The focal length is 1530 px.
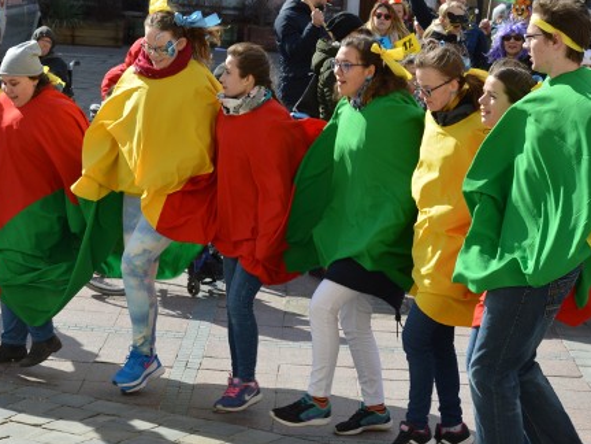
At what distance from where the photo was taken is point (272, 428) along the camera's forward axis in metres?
6.91

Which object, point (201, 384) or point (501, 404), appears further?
point (201, 384)

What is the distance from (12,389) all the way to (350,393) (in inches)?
64.0

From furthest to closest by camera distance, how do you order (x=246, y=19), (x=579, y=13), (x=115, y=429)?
(x=246, y=19)
(x=115, y=429)
(x=579, y=13)

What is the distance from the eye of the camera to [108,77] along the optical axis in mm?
7760

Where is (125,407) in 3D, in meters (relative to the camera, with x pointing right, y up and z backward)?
(-0.79, -0.86, -7.10)

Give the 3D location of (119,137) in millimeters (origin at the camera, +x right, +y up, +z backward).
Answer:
(-818, 391, -7119)

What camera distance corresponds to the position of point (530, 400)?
576 cm

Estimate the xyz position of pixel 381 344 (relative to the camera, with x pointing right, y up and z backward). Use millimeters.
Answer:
(470, -673, -8423)

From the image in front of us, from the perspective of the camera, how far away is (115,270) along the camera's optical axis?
7669mm

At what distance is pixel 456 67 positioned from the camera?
6295 mm

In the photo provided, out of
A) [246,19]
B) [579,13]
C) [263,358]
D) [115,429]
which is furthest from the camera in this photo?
[246,19]

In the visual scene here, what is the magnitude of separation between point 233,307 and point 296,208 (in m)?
0.55

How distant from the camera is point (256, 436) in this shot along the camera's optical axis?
22.2ft

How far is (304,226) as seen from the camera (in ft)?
22.7

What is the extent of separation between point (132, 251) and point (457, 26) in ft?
14.6

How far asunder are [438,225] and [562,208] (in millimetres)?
920

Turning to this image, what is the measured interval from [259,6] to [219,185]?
65.4 ft

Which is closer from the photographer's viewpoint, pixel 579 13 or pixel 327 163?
pixel 579 13

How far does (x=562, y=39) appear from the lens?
547 cm

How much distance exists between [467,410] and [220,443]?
4.14ft

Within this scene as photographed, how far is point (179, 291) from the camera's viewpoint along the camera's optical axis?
9545 millimetres

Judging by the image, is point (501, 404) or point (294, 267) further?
point (294, 267)
